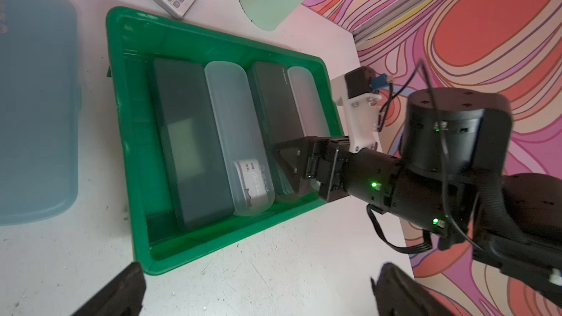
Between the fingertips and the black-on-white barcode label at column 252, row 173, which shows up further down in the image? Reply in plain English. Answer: In the image, the fingertips appear further down.
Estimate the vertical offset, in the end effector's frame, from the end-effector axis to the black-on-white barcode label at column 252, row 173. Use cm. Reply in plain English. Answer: In the gripper's own frame, the vertical correction needed to align with the black-on-white barcode label at column 252, row 173 is 10.7 cm down.
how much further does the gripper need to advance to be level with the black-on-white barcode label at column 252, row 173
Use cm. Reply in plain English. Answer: Projected onto the approach axis, the distance from the fingertips to the black-on-white barcode label at column 252, row 173 comes to 22.6 cm.
